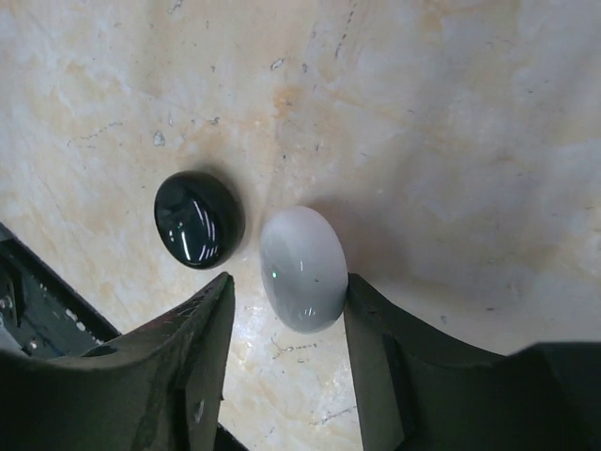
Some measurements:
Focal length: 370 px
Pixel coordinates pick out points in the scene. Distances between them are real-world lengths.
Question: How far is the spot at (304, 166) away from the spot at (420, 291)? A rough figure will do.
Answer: 3 inches.

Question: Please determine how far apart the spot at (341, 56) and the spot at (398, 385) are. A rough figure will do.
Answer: 4 inches.

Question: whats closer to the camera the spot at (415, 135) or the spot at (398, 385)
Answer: The spot at (398, 385).

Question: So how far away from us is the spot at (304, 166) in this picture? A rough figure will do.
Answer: 6 inches.

